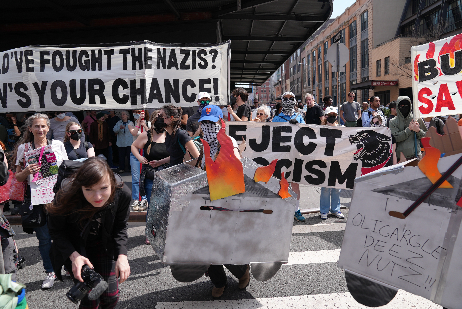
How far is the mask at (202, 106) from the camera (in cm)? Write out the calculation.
Endpoints: (201, 100), (201, 114)
Physical size ≈ 19.7 cm
Apparent size = 114 - 100 = 14 px
Focal length ≈ 310 px
Depth = focal length × physical size / apparent size = 310 × 19.7 / 14 = 436.2 cm
